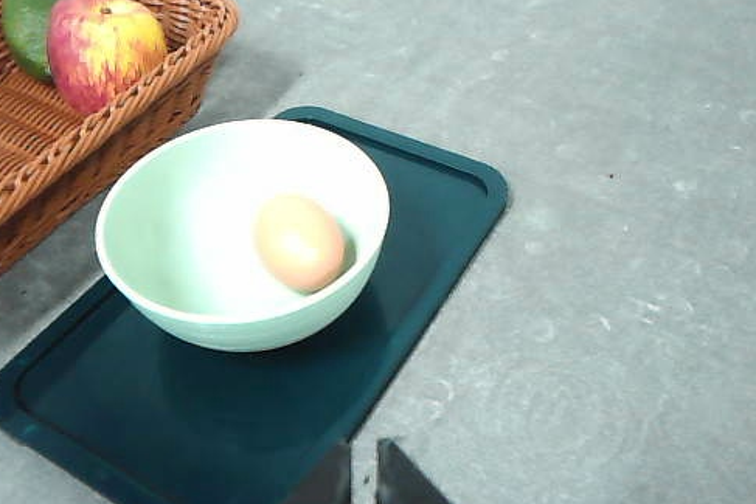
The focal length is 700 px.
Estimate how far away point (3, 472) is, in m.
0.313
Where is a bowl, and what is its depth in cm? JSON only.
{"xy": [188, 258], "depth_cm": 36.0}
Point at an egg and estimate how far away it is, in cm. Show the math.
Location: (300, 239)
Edges: (269, 272), (328, 212)
Size in pixels = √((328 − 269)² + (272 − 212)²) = 84 px
Actual size ≈ 4.2 cm
Depth = focal length × actual size ÷ size in pixels = 700 × 4.2 ÷ 84 = 35.0 cm
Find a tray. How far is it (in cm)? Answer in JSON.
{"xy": [84, 390], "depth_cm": 33.4}
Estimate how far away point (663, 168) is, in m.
0.423
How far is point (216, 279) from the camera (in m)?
0.361
